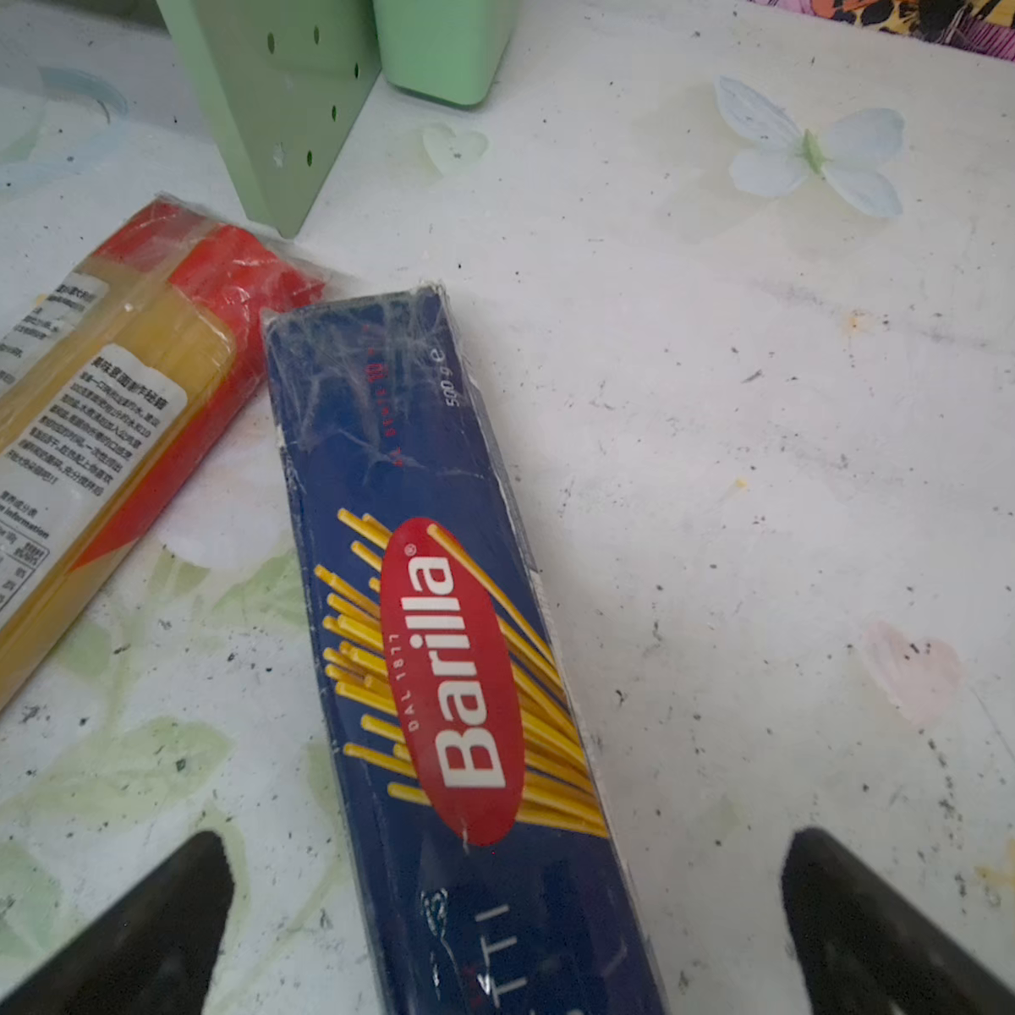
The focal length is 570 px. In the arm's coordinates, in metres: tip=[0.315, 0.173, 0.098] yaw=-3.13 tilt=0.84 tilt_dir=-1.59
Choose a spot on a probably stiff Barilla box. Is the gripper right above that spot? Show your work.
Probably stiff Barilla box: pixel (486, 861)
Going straight down, the gripper lands at: (494, 831)
Gap right in the image ~ -0.002 m
Gap up in the image ~ -0.006 m
Image right, in the arm's axes = (cos(yaw), sin(yaw)) = (cos(-3.13), sin(-3.13)) = (-1.000, -0.012)
Image up, in the arm's axes = (-sin(yaw), cos(yaw)) = (0.012, -1.000)
Move = gap right * image right + gap up * image up = -0.002 * (-1.000, -0.012) + (-0.006) * (0.012, -1.000) = (0.002, 0.006) m
Goal = tip + move = (0.315, 0.173) + (0.002, 0.006) = (0.317, 0.179) m
Distance to move = sqrt(0.002**2 + 0.006**2) = 0.006 m
Lined up (within 0.02 m)? 0.006 < 0.02, so yes
